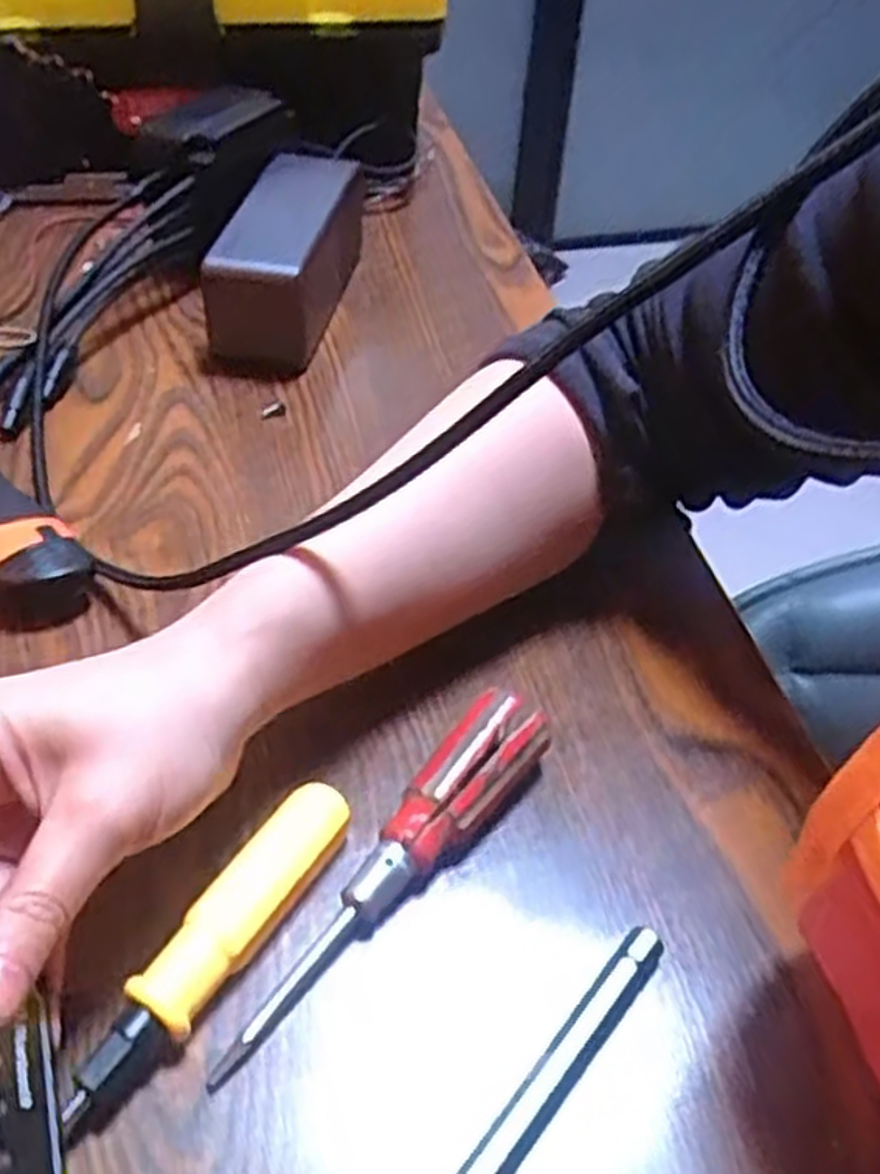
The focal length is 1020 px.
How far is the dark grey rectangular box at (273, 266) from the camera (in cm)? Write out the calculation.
Endpoints: (331, 159), (230, 366)
Real span ≈ 11.8 cm
Span in pixels = sqrt((331 - 230)^2 + (366 - 159)^2) = 230 px
Depth = focal length * real span / span in pixels = 1020 * 11.8 / 230 = 52.3 cm
